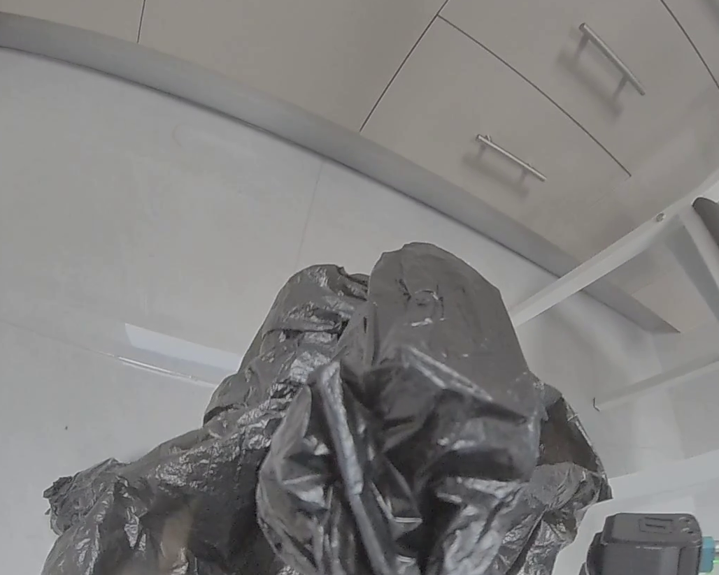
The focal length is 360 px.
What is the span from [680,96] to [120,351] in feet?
2.796

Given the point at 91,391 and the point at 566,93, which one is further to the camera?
the point at 566,93

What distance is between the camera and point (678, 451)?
79.7cm

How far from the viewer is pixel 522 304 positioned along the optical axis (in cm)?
62.3

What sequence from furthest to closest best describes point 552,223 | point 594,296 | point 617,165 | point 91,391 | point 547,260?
point 594,296 > point 547,260 > point 552,223 > point 617,165 > point 91,391

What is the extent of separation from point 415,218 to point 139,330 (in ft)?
1.727

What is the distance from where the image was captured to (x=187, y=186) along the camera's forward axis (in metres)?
0.511

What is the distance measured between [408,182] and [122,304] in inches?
21.02

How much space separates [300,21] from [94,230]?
377mm

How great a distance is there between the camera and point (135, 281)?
410 mm

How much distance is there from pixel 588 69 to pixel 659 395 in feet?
3.425

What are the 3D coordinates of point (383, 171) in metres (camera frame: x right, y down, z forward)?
(0.043, -0.226, 0.691)

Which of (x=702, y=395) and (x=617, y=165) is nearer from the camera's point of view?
(x=617, y=165)

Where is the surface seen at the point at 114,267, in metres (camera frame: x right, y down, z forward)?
(-0.300, -0.029, 0.406)

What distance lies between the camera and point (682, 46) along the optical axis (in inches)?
13.52

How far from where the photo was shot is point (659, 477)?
211 millimetres

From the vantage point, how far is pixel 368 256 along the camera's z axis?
1.971 feet

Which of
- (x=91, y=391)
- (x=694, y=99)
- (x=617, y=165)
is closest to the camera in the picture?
(x=91, y=391)

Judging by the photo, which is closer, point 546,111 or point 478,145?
point 546,111

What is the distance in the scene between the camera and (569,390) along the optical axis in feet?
2.220

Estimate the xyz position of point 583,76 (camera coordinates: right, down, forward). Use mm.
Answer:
(316, -322, 432)

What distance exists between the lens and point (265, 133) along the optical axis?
2.119 feet

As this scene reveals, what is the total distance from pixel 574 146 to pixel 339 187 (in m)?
0.420
